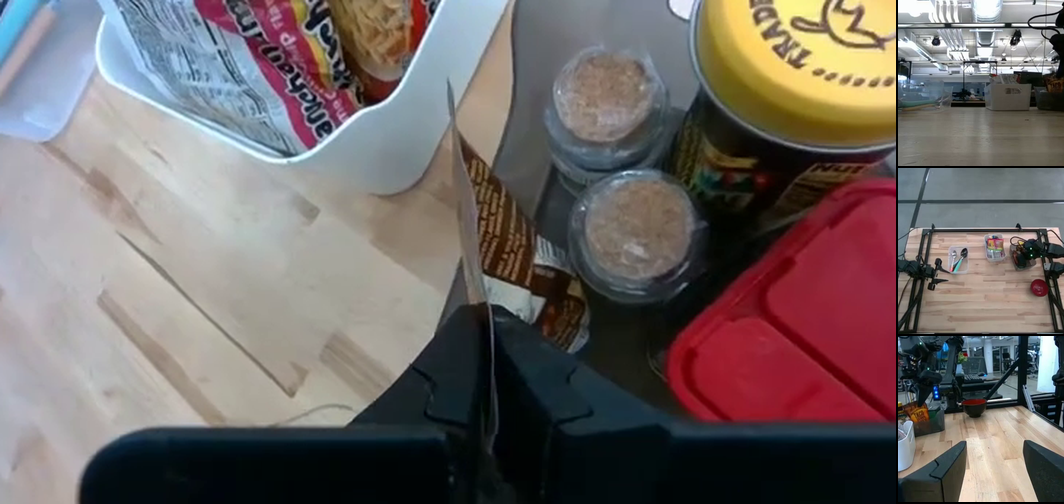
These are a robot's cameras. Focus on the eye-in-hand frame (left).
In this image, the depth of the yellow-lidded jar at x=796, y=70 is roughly 3 inches.
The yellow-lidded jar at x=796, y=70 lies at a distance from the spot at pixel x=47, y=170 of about 17 inches.
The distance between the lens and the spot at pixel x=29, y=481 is 12 inches.
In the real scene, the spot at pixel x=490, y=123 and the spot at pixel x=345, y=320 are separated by 5 inches, point to point.
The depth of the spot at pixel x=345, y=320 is 9 inches.
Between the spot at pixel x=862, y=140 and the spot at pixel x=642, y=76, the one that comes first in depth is the spot at pixel x=862, y=140.
